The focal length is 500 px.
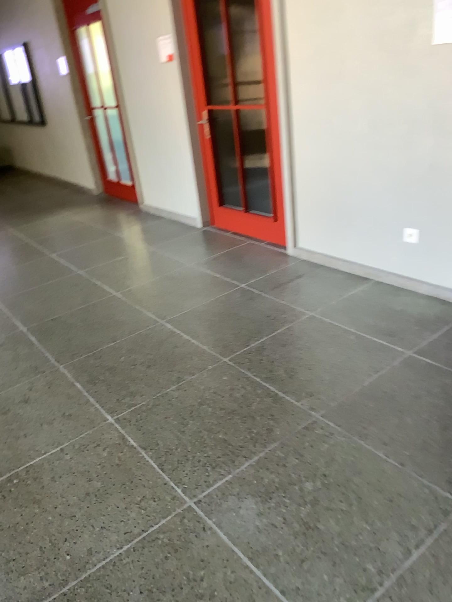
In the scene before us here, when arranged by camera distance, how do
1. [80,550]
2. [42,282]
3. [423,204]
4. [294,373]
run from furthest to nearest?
[42,282]
[423,204]
[294,373]
[80,550]

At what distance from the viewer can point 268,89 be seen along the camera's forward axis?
355 cm

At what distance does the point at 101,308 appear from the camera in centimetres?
349

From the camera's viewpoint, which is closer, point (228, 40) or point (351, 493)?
point (351, 493)

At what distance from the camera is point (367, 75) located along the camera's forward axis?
9.63ft

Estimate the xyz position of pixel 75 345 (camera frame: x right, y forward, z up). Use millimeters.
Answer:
(-914, 3041, -314)

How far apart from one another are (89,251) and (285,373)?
8.96 feet

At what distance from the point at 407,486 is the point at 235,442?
0.70 metres

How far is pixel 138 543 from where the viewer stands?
1.72 metres

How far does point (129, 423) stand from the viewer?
91.0 inches

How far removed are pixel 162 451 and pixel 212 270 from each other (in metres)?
1.95

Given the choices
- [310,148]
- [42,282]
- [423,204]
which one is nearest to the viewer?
[423,204]

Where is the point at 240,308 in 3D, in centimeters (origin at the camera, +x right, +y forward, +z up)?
(10, 322, -9)

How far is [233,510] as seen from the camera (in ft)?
5.91

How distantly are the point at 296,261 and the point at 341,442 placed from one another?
1.99m

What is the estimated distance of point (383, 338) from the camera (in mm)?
2691

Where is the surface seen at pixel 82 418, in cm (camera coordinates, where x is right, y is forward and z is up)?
(-68, 239, -60)

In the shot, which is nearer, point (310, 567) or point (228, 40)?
point (310, 567)

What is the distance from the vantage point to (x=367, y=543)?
1615 mm

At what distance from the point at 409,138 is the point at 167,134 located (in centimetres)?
270

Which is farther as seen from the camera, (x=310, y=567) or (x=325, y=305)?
(x=325, y=305)

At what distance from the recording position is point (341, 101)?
3145 millimetres

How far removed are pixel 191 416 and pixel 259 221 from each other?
234 cm
